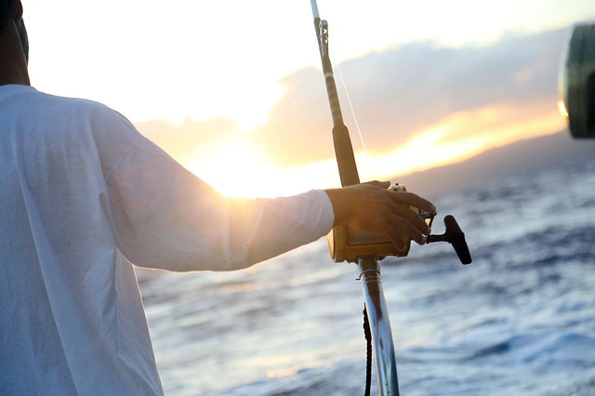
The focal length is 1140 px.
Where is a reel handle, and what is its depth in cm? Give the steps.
Location: (454, 239)
Edge pixels: (444, 217), (470, 262)
Size in pixels = sqrt((470 - 444)^2 + (262 - 217)^2) = 52 px
Physical size ≈ 8.7 cm
Distance from the camera = focal length * physical size / size in pixels = 1140 * 8.7 / 52 = 190.7 cm
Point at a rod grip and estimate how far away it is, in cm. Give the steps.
Location: (345, 156)
Edge pixels: (338, 125), (350, 185)
Size in pixels = sqrt((350 - 338)^2 + (185 - 125)^2) = 61 px
Physical size ≈ 11.6 cm
Distance from the camera = focal length * physical size / size in pixels = 1140 * 11.6 / 61 = 216.8 cm
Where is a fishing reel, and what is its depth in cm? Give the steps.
Location: (384, 246)
Edge pixels: (328, 244), (464, 233)
Size in pixels = sqrt((464 - 328)^2 + (244 - 233)^2) = 136 px
Physical size ≈ 22.2 cm
Distance from the camera = focal length * physical size / size in pixels = 1140 * 22.2 / 136 = 186.1 cm
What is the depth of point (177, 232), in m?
1.68
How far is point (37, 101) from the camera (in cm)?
167.1
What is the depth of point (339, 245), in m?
1.86
